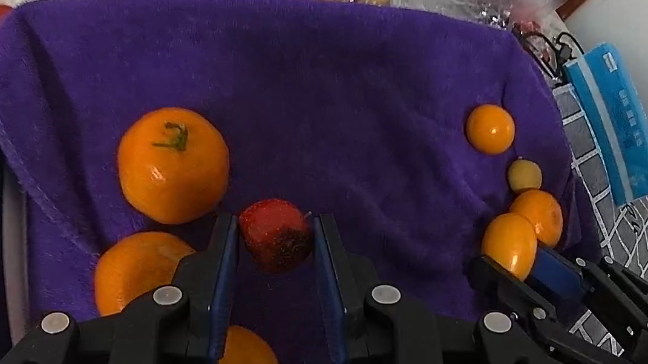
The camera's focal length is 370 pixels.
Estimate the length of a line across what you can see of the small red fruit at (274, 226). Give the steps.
Physical span ≈ 2.5 cm
Edges: (266, 199), (287, 270)
Apparent span = √((287 - 266)² + (270 - 199)²) = 74 px
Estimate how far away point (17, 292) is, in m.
0.10
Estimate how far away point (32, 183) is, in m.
0.12
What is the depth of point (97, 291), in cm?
10.5
